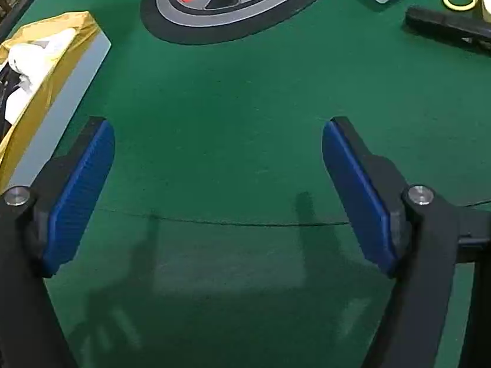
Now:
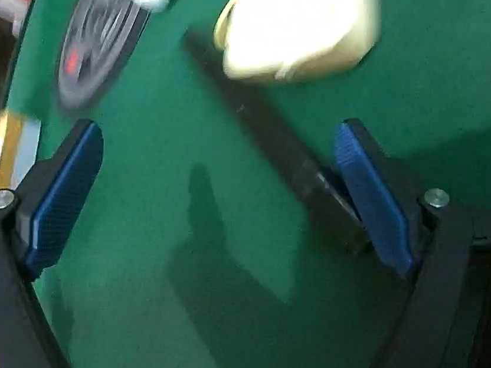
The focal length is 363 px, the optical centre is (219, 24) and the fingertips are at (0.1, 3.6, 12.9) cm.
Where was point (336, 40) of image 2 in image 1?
out of view
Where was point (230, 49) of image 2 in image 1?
[485, 4]
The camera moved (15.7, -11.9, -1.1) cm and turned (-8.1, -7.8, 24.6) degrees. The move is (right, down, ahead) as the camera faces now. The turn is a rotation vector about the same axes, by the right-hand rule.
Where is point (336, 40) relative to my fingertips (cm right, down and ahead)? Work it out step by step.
In image 1: out of view, so can't triangulate
Depth ≈ 11.7 cm
Right of the camera = (x − centre x) × depth / focal length = (336 − 219) × 11.7 / 363 = 3.8 cm
Down from the camera = (y − centre y) × depth / focal length = (40 − 24) × 11.7 / 363 = 0.5 cm
Offset = (right, down, depth) − fingertips = (3.8, 0.5, 11.7) − (0.1, 3.6, 12.9) = (3.7, -3.1, -1.2) cm
Between the fingers? no
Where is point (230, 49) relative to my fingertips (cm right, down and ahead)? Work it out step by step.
In image 1: (485, 4)
Lens distortion: too large to triangulate
Depth ≈ 15.8 cm
Right of the camera = (x − centre x) × depth / focal length = (230 − 219) × 15.8 / 363 = 0.5 cm
Down from the camera = (y − centre y) × depth / focal length = (49 − 24) × 15.8 / 363 = 1.1 cm
Offset = (right, down, depth) − fingertips = (0.5, 1.1, 15.8) − (0.1, 3.6, 12.9) = (0.4, -2.5, 2.9) cm
Between the fingers? no
